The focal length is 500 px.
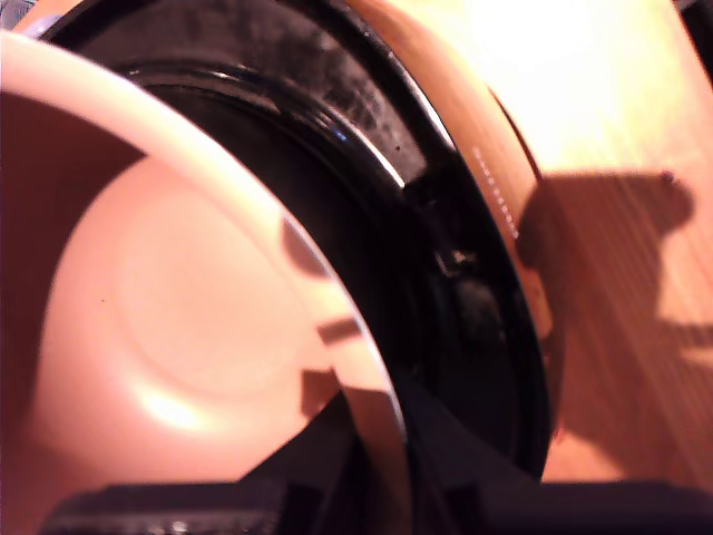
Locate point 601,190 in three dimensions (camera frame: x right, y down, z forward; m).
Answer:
(0.143, -0.045, 0.301)

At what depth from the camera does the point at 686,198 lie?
28.8cm

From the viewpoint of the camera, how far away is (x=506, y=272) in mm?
147

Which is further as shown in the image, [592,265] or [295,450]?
[592,265]

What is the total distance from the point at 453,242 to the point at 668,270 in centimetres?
21.3

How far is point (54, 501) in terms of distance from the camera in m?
0.155

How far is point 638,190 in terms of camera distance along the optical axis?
29.5 cm

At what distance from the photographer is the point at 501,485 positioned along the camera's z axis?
58 mm

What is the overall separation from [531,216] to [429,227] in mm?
185

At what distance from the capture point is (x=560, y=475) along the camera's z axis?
0.345 m

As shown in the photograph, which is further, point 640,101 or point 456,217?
point 640,101

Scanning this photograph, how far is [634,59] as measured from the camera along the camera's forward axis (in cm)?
28.3

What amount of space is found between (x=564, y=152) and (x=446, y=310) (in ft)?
0.637

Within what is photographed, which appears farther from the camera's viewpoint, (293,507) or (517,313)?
(517,313)

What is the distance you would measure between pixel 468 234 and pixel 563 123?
0.627ft

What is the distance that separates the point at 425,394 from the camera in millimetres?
113

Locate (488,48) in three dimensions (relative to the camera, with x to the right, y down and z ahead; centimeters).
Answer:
(7.7, -13.1, 30.5)
